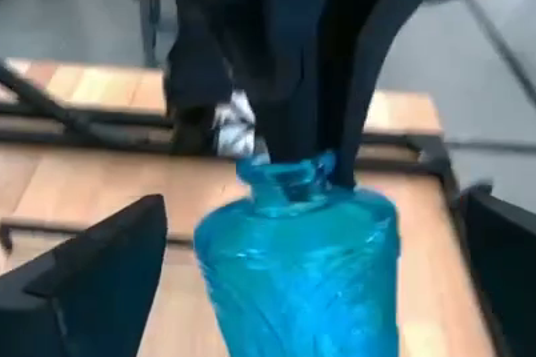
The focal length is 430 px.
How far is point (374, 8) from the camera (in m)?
0.135
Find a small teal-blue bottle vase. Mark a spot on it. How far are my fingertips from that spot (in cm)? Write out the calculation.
Where the fingertips would meet: at (308, 218), depth ~ 10.9 cm
Small teal-blue bottle vase: at (296, 247), depth ~ 12.1 cm
Ahead = object depth - fingertip depth = 12.1 - 10.9 = 1.2 cm
Right of the fingertips ~ -0.2 cm
Down from the fingertips ~ 1.0 cm
Distance = sqrt(ahead**2 + right**2 + down**2) = sqrt(1.2**2 + (-0.2)**2 + 1.0**2) = 1.6 cm
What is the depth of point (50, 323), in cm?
6.2
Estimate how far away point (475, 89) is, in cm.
222.9
